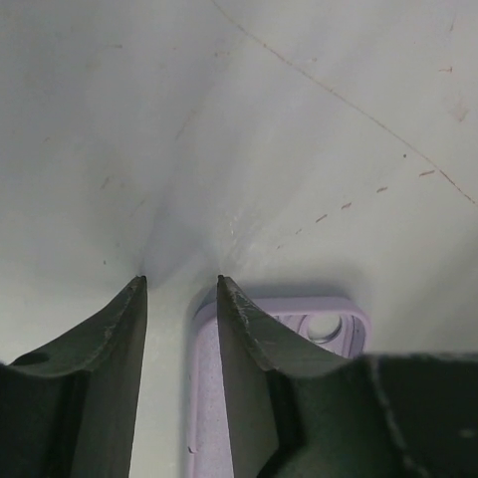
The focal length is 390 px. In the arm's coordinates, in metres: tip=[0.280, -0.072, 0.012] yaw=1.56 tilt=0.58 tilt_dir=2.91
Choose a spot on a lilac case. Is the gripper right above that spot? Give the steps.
Lilac case: at (207, 435)
Where the gripper would land: (178, 279)
Offset right in the image ~ 0.013 m
Offset up in the image ~ -0.085 m
Image right, in the arm's axes = (cos(yaw), sin(yaw)) = (cos(1.56), sin(1.56)) = (0.011, 1.000)
Image up, in the arm's axes = (-sin(yaw), cos(yaw)) = (-1.000, 0.011)
Move = offset right * image right + offset up * image up = 0.013 * (0.011, 1.000) + (-0.085) * (-1.000, 0.011) = (0.085, 0.012) m
New position = tip + move = (0.280, -0.072) + (0.085, 0.012) = (0.365, -0.060) m
Length of the move = sqrt(0.085**2 + 0.012**2) = 0.086 m
Lined up (within 0.02 m)? 0.086 >= 0.02, so no
